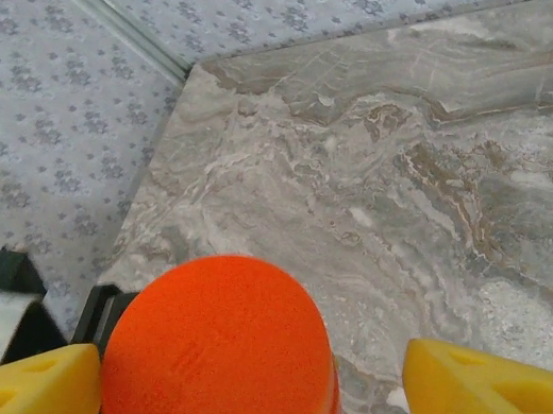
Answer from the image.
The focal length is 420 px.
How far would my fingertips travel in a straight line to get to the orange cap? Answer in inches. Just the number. 0.5
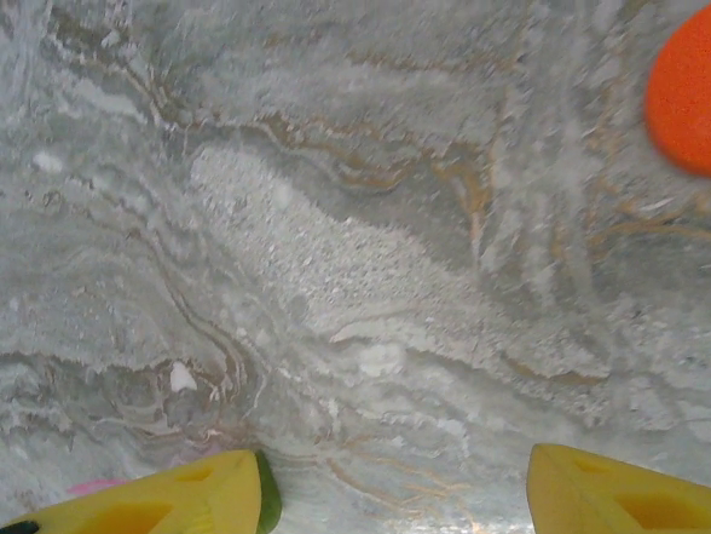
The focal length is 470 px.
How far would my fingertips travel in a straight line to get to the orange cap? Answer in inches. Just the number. 5.5
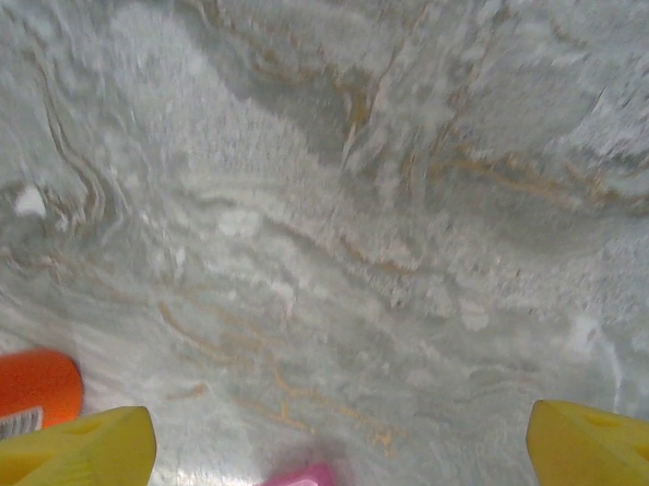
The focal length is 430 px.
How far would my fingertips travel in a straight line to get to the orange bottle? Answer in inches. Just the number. 7.4
